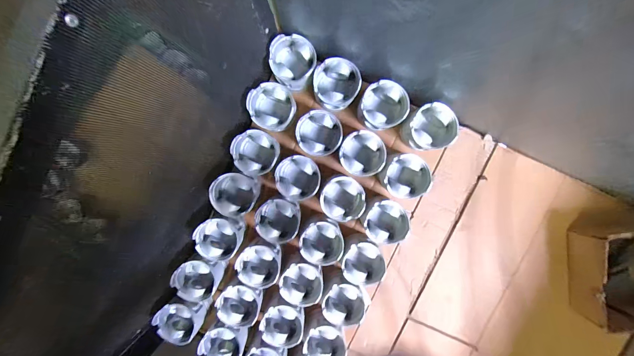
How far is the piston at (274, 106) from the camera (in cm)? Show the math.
Opposite edges: (245, 106), (296, 106)
Real size ~ 10.7 cm
Size in the image = 296 - 245 = 51 px
Focal length ~ 270 px
Depth = focal length * real size / size in the image = 270 * 10.7 / 51 = 56.6 cm
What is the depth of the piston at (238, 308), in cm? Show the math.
Opposite edges: (214, 304), (261, 304)
Real size ~ 10.4 cm
Size in the image = 261 - 214 = 47 px
Depth = focal length * real size / size in the image = 270 * 10.4 / 47 = 59.7 cm
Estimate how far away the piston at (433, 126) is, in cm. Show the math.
Opposite edges: (400, 129), (458, 129)
Real size ~ 12.7 cm
Size in the image = 458 - 400 = 58 px
Depth = focal length * real size / size in the image = 270 * 12.7 / 58 = 59.1 cm
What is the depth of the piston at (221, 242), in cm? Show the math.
Opposite edges: (192, 237), (244, 237)
Real size ~ 11.3 cm
Size in the image = 244 - 192 = 52 px
Depth = focal length * real size / size in the image = 270 * 11.3 / 52 = 58.7 cm
